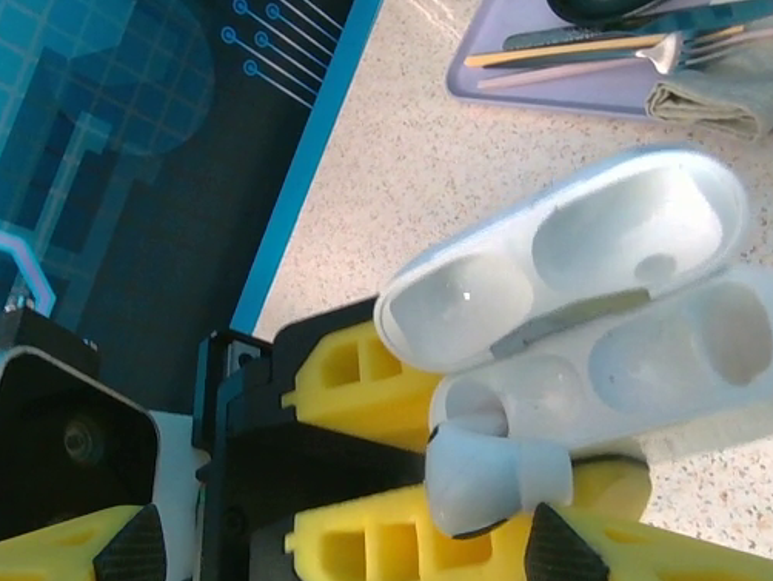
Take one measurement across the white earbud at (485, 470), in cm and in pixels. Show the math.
Actual span ≈ 2.4 cm
Edges: (425, 486), (567, 450)
Span in the image = sqrt((567 - 425)^2 + (486 - 450)^2) = 146 px
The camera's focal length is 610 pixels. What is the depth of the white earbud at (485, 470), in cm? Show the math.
Distance from the camera = focal length * actual span / span in the image = 610 * 2.4 / 146 = 10.0 cm
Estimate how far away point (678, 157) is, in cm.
7.9
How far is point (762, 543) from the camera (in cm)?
29.7
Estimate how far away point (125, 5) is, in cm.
62.3
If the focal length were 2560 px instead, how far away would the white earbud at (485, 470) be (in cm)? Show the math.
Distance from the camera = focal length * actual span / span in the image = 2560 * 2.4 / 146 = 42.1 cm
